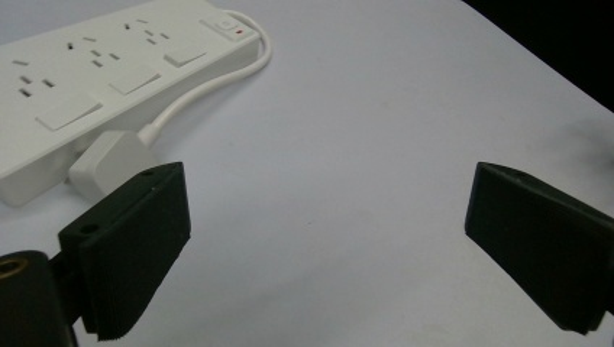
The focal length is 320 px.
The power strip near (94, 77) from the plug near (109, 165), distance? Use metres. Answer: 0.078 m
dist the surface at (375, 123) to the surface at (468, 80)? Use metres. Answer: 0.190 m
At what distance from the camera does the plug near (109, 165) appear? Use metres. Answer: 0.153 m
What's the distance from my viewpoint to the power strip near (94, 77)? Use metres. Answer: 0.194 m
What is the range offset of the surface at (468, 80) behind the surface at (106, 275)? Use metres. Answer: 0.329 m
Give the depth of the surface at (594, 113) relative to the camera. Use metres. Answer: 0.446 m
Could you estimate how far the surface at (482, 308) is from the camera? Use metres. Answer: 0.200 m
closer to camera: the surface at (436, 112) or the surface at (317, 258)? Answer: the surface at (317, 258)
